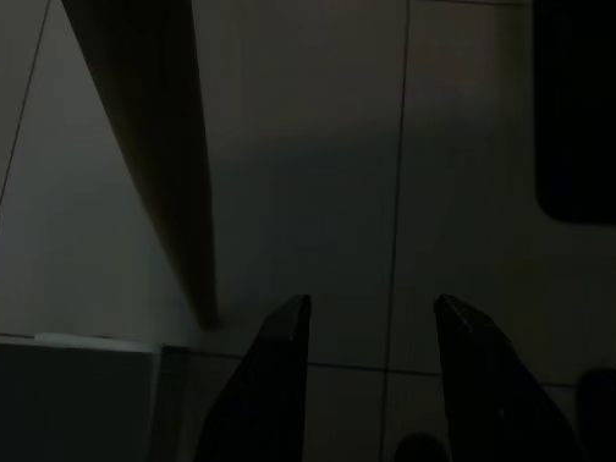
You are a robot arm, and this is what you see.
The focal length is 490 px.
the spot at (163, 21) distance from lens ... 7 inches
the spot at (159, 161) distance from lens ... 9 inches
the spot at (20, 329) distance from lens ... 26 inches
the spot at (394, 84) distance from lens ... 29 inches
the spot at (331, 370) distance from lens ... 24 inches
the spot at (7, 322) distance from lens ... 26 inches
